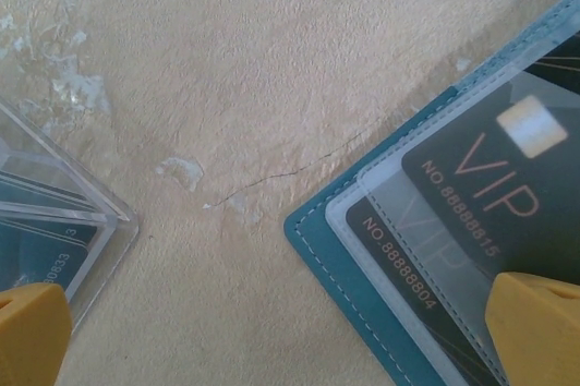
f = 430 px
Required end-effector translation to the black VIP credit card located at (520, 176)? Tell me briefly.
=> Roughly 5.2 centimeters to the right, 2.6 centimeters up and 0.9 centimeters forward.
